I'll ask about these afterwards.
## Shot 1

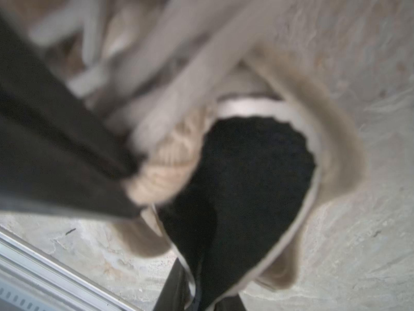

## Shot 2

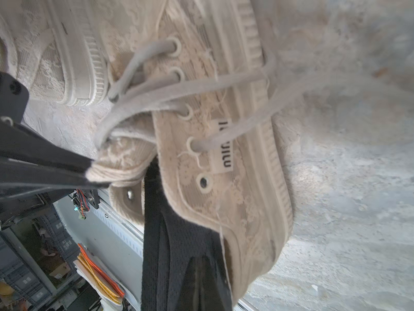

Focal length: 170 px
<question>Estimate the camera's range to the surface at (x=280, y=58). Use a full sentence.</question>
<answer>From the viewpoint of this photo, the surface at (x=280, y=58) is 119 mm away.</answer>
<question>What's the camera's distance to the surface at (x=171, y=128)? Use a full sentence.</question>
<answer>The camera sees the surface at (x=171, y=128) at a depth of 96 mm.</answer>
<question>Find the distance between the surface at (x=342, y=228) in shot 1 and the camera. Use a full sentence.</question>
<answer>The scene depth at the surface at (x=342, y=228) in shot 1 is 186 mm.</answer>
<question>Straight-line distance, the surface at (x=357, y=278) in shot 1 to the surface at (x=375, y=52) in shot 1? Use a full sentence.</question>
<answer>From the surface at (x=357, y=278) in shot 1 to the surface at (x=375, y=52) in shot 1 it is 222 mm.</answer>
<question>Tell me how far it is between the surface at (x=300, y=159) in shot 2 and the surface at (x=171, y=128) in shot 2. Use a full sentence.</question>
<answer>Between the surface at (x=300, y=159) in shot 2 and the surface at (x=171, y=128) in shot 2, the distance is 98 mm.</answer>
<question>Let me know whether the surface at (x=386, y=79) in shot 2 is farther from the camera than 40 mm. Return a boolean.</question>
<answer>true</answer>
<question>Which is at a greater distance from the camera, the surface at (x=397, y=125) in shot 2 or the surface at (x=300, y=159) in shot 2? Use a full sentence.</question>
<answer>Of the surface at (x=397, y=125) in shot 2 and the surface at (x=300, y=159) in shot 2, the more distant from the viewpoint is the surface at (x=300, y=159) in shot 2.</answer>
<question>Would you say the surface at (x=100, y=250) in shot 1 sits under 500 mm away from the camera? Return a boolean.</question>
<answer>true</answer>
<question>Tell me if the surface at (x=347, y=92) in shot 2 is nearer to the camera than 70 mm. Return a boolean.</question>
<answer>false</answer>
